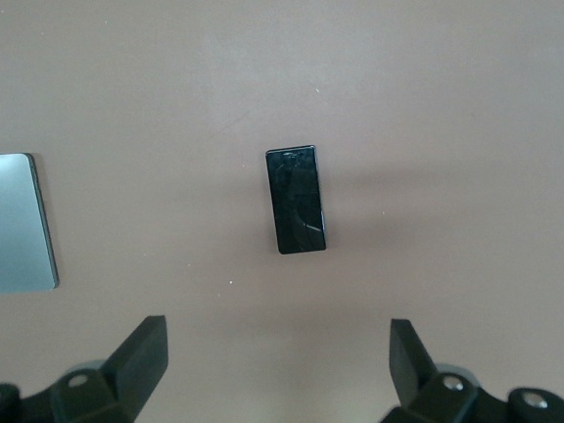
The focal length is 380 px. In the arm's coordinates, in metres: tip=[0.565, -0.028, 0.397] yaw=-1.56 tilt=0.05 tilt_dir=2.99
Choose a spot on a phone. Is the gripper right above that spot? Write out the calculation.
Phone: at (295, 199)
Going straight down, the gripper lands at: (298, 187)
Offset right in the picture ≈ -0.005 m
Offset up in the picture ≈ -0.018 m
Picture right, in the arm's axes = (cos(yaw), sin(yaw)) = (cos(-1.56), sin(-1.56)) = (0.011, -1.000)
Picture up, in the arm's axes = (-sin(yaw), cos(yaw)) = (1.000, 0.011)
Move = offset right · picture right + offset up · picture up = -0.005 · (0.011, -1.000) + (-0.018) · (1.000, 0.011) = (-0.018, 0.005) m
Goal = tip + move = (0.565, -0.028) + (-0.018, 0.005) = (0.547, -0.023) m
Length of the move = √((-0.018)² + 0.005²) = 0.019 m
Lined up (within 0.02 m)? 0.019 < 0.02, so yes
